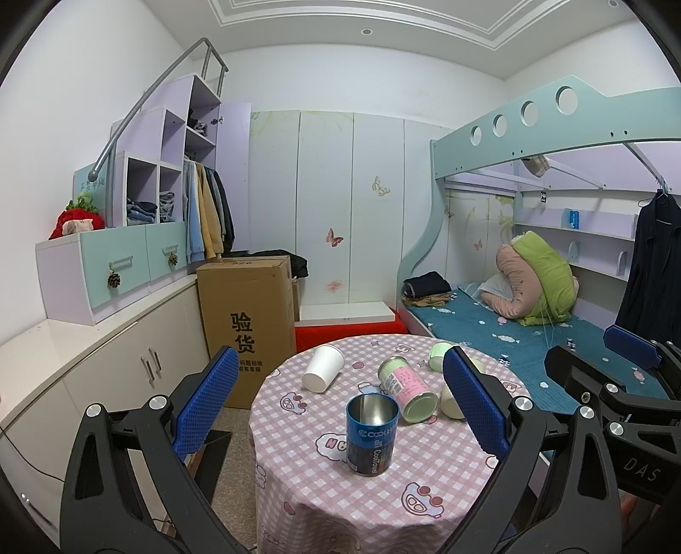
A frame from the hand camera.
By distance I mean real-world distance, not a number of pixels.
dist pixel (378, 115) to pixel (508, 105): 109.0cm
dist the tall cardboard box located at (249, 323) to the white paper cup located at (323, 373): 82.9cm
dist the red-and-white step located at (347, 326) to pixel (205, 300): 85.7cm
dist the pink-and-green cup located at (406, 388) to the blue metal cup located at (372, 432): 15.5cm
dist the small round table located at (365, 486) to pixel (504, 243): 235.3cm
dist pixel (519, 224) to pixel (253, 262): 216.8cm
